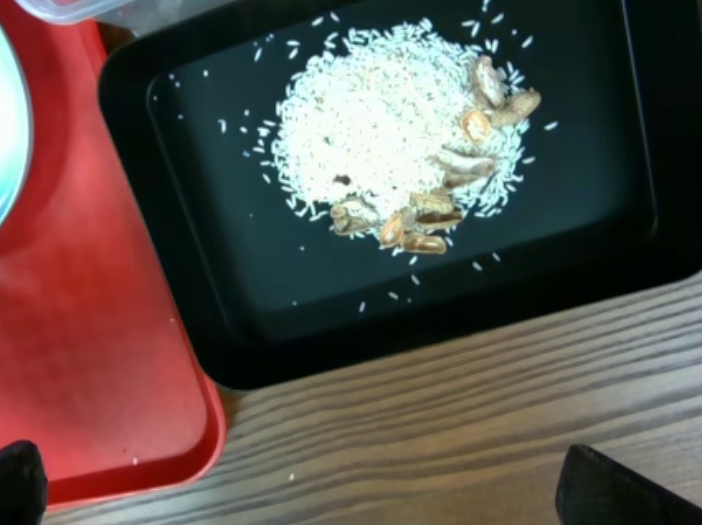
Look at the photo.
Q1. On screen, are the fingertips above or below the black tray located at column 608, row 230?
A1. Below.

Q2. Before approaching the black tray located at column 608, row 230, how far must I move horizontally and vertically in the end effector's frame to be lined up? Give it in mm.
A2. 166 mm right, 28 mm down.

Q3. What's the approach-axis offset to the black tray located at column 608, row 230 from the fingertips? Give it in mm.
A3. 202 mm.

